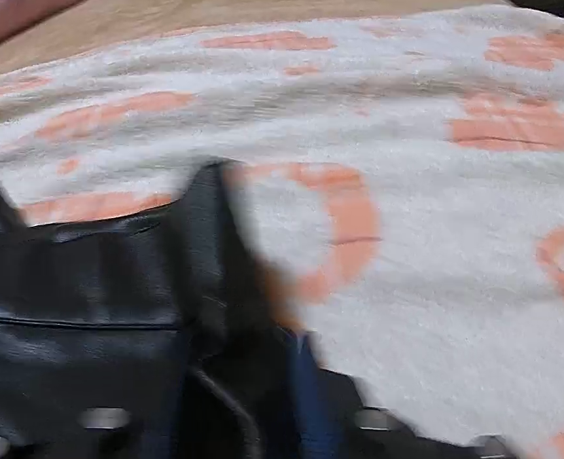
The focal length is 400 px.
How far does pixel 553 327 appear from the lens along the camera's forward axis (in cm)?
12.9

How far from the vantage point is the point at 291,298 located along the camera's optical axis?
154mm

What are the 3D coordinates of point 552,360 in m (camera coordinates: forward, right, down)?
(0.120, 0.103, 0.047)

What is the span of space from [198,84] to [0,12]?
2.285 feet

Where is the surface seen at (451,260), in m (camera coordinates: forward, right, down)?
(0.158, 0.071, 0.013)

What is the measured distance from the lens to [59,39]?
51.6 cm

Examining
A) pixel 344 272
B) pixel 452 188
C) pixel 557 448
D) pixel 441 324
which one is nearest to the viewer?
pixel 557 448

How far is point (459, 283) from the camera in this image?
0.150 m

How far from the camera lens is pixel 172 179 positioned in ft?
0.694

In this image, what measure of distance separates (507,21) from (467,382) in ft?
1.393

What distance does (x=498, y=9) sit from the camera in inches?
14.88

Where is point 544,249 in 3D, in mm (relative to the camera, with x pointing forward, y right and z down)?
(156, 121, 8)

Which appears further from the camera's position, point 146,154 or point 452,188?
point 146,154

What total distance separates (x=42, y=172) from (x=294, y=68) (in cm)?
19.8

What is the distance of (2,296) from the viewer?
0.130 metres

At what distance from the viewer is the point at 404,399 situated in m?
0.121

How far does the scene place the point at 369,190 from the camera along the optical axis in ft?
0.626

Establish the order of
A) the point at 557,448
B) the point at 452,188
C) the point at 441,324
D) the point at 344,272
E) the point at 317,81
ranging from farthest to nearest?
1. the point at 317,81
2. the point at 452,188
3. the point at 344,272
4. the point at 441,324
5. the point at 557,448

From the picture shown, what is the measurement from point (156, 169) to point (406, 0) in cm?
43.9

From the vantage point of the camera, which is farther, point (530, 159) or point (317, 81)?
point (317, 81)

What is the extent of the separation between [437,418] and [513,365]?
3.6 cm

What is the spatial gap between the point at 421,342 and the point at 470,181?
9.8cm
